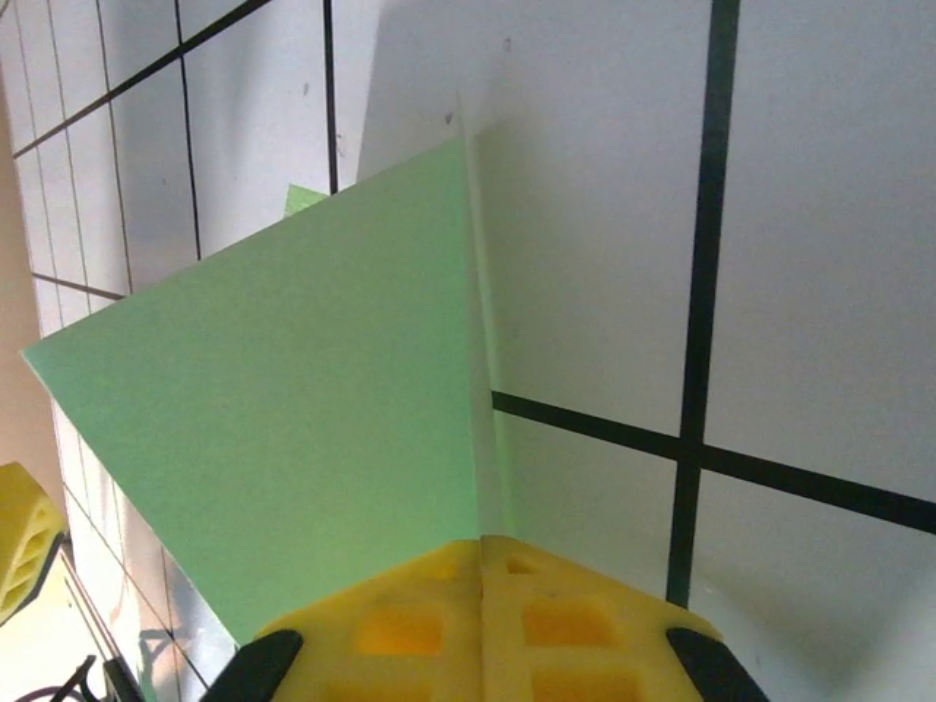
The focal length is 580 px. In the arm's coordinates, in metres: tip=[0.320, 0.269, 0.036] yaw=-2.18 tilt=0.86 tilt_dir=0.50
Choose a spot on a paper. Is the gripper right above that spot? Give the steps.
Paper: at (271, 398)
Spot straight below the gripper: (571, 525)
Gap right in the image ≈ -0.028 m
Gap up in the image ≈ 0.028 m
Image right, in the arm's axes = (cos(yaw), sin(yaw)) = (cos(-2.18), sin(-2.18)) = (-0.572, -0.820)
Image up, in the arm's axes = (-sin(yaw), cos(yaw)) = (0.820, -0.572)
Move = gap right × image right + gap up × image up = -0.028 × (-0.572, -0.820) + 0.028 × (0.820, -0.572) = (0.039, 0.007) m
New position = tip + move = (0.320, 0.269) + (0.039, 0.007) = (0.359, 0.276) m
Distance to move = √(0.039² + 0.007²) = 0.040 m
Lined up (within 0.02 m)? 0.040 ≥ 0.02, so no
